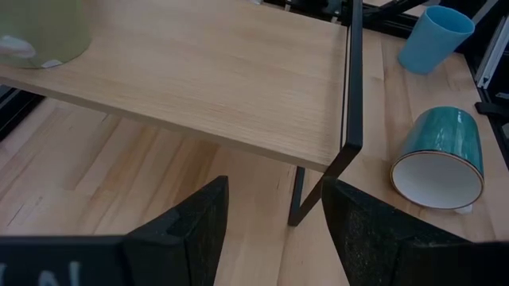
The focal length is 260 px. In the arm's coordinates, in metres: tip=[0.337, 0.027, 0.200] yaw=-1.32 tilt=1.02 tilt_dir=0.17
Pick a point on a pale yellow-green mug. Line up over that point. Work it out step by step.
Pale yellow-green mug: at (44, 36)
Spot straight below the gripper: (241, 283)
Error right in the picture ≈ -0.167 m
Error up in the picture ≈ 0.130 m
Picture right, in the arm's axes = (cos(yaw), sin(yaw)) = (cos(-1.32), sin(-1.32)) = (0.248, -0.969)
Picture up, in the arm's axes = (-sin(yaw), cos(yaw)) = (0.969, 0.248)
Move = error right × picture right + error up × picture up = -0.167 × (0.248, -0.969) + 0.130 × (0.969, 0.248) = (0.085, 0.194) m
Target = tip + move = (0.337, 0.027) + (0.085, 0.194) = (0.422, 0.221) m
Length of the move = √(0.085² + 0.194²) = 0.212 m
Lined up to begin with (within 0.02 m)? 0.212 ≥ 0.02, so no
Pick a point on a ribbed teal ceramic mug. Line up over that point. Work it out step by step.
Ribbed teal ceramic mug: at (437, 175)
Spot straight below the gripper: (241, 283)
Error right in the picture ≈ 0.236 m
Error up in the picture ≈ 0.114 m
Picture right, in the arm's axes = (cos(yaw), sin(yaw)) = (cos(-1.32), sin(-1.32)) = (0.248, -0.969)
Picture up, in the arm's axes = (-sin(yaw), cos(yaw)) = (0.969, 0.248)
Move = error right × picture right + error up × picture up = 0.236 × (0.248, -0.969) + 0.114 × (0.969, 0.248) = (0.169, -0.200) m
Target = tip + move = (0.337, 0.027) + (0.169, -0.200) = (0.506, -0.173) m
Length of the move = √(0.169² + (-0.200)²) = 0.262 m
Lined up to begin with (within 0.02 m)? 0.262 ≥ 0.02, so no
